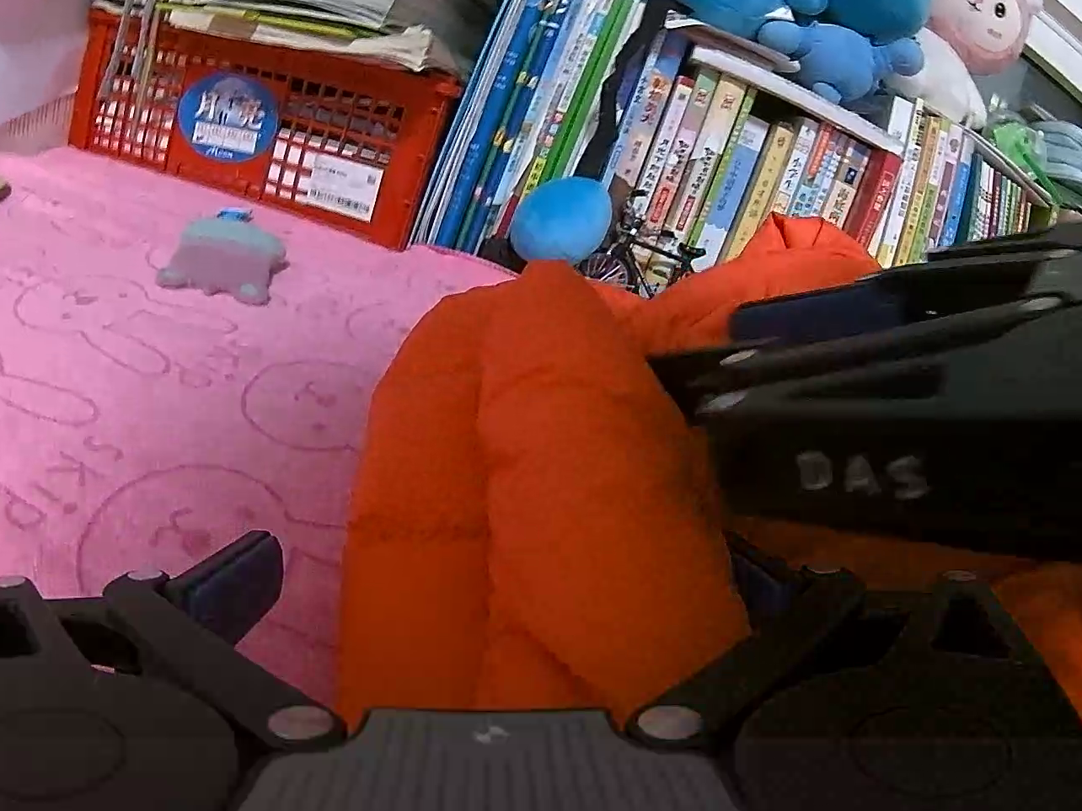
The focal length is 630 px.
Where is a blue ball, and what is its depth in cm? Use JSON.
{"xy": [562, 217], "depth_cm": 43.3}
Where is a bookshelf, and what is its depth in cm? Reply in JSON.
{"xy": [785, 179], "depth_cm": 46.2}
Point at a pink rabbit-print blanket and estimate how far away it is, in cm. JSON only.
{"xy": [68, 390], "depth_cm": 19.6}
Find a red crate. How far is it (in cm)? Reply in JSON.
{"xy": [254, 120], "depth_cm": 45.4}
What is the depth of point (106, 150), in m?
0.476
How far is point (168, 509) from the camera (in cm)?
16.9
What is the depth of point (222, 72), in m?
0.439
